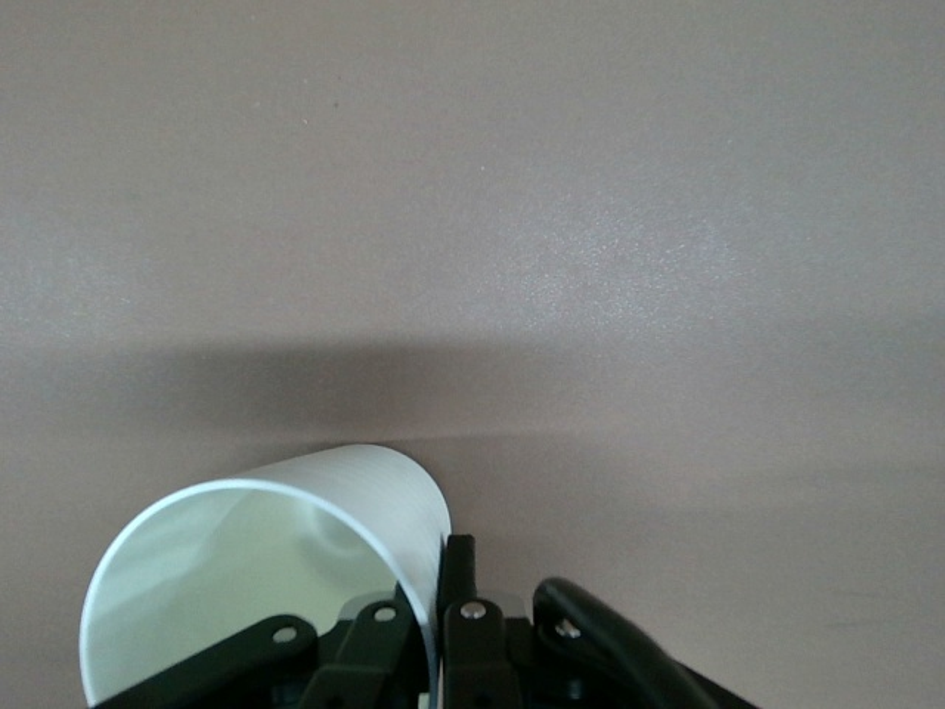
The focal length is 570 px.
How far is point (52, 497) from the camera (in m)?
0.196
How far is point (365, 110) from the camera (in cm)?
18.8
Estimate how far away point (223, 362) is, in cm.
19.3
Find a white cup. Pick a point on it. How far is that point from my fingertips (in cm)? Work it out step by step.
Where the fingertips would meet: pixel (438, 564), depth ≈ 16.4 cm
White cup: pixel (303, 535), depth ≈ 19.9 cm
Forward = object depth - fingertip depth = 19.9 - 16.4 = 3.5 cm
Right of the fingertips ≈ -4.9 cm
Down from the fingertips ≈ 0.3 cm
Straight-line distance = √(forward² + right² + down²) = √(3.5² + (-4.9)² + 0.3²) = 6.0 cm
